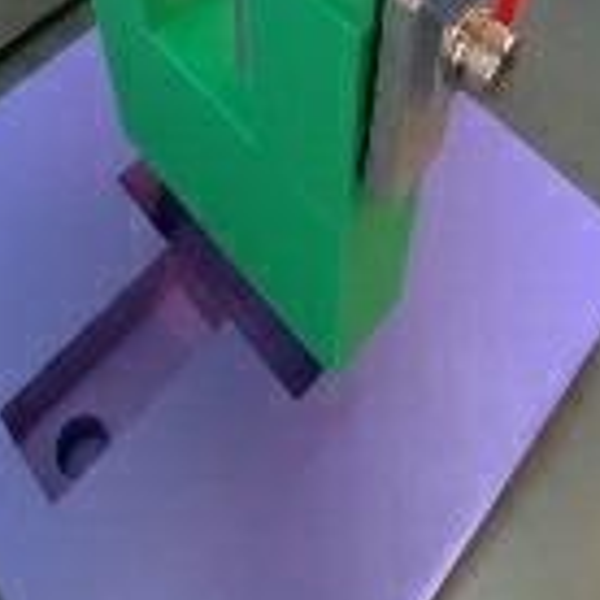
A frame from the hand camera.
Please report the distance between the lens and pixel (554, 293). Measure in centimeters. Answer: 25.4 centimeters
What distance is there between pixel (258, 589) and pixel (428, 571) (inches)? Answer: 2.0 inches
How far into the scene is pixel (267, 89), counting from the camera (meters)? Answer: 0.144 meters
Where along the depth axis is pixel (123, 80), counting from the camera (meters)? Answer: 0.205 meters
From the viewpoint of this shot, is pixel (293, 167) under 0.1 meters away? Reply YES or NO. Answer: NO
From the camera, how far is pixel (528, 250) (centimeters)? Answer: 26.1 centimeters
